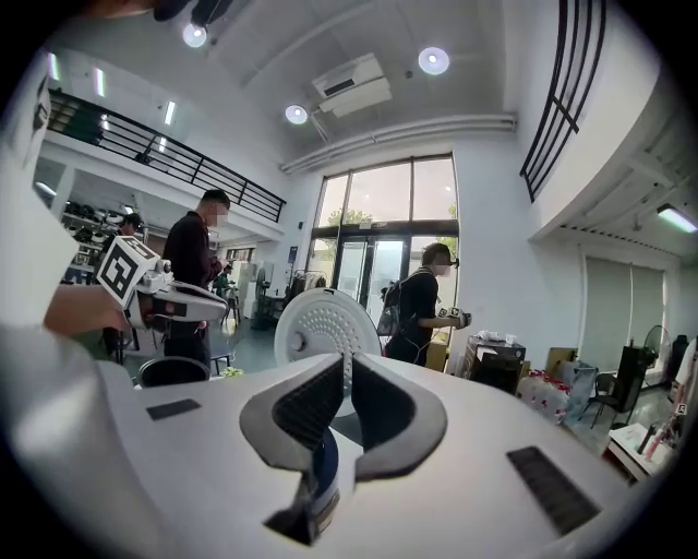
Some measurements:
From the camera, the surface at (292, 202) is more distant than the surface at (336, 282) by 3.0 ft.
From the camera, the surface at (377, 309) is more distant than the surface at (473, 326) by 3.7 ft.
From the camera, the surface at (414, 151) is more distant than the surface at (480, 247) by 3.0 ft.
Relative to the camera, the surface at (411, 150) sits at a depth of 10.4 ft.
In the real scene, the surface at (377, 309) and the surface at (414, 151) are separated by 12.1 ft, point to point.
